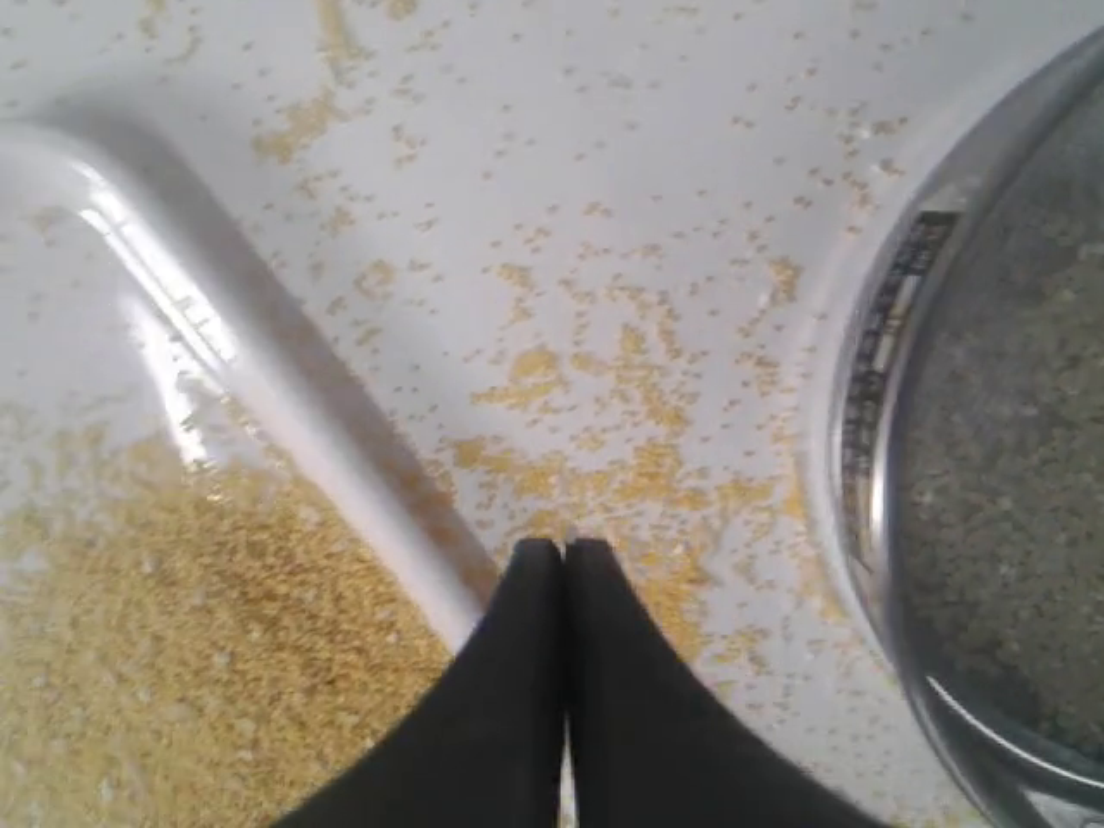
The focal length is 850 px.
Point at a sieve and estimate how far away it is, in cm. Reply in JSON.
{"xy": [968, 440], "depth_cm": 19.9}
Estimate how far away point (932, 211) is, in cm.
18.0
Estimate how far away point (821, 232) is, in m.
0.194
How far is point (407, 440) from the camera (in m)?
0.205
